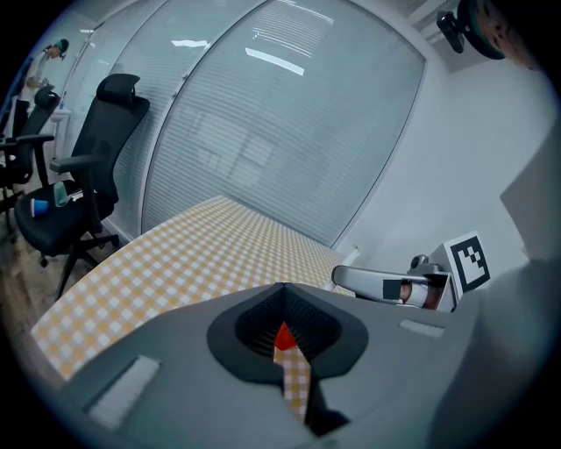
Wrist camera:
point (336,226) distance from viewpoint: 63.6 cm
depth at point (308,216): 61.6 cm
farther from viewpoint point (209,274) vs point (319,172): point (319,172)
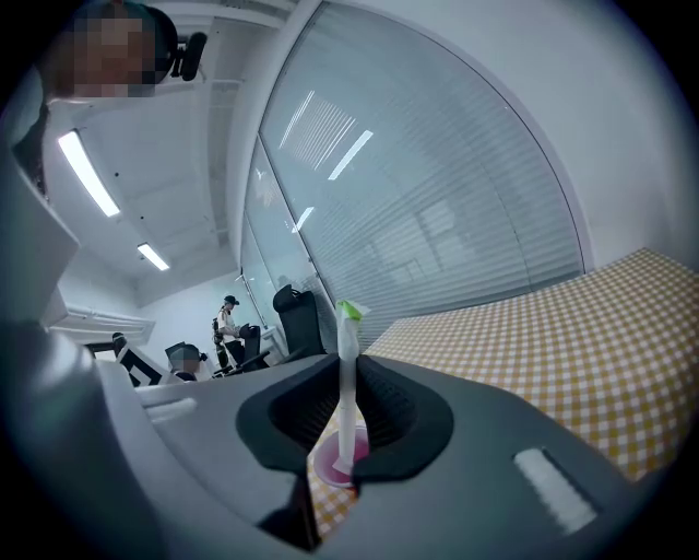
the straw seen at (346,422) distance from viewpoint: 10.3 cm
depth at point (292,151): 81.2 cm
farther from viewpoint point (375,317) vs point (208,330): point (208,330)
